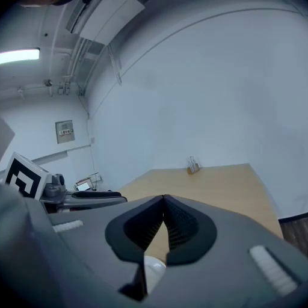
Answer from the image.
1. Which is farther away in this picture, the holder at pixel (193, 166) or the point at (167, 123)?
The point at (167, 123)
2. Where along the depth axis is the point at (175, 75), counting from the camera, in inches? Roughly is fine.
24 inches
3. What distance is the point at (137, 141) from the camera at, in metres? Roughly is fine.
1.06 metres
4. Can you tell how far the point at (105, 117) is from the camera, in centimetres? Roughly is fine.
145 centimetres
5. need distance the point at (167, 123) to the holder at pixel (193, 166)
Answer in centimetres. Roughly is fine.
42 centimetres
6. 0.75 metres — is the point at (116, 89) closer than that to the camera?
No
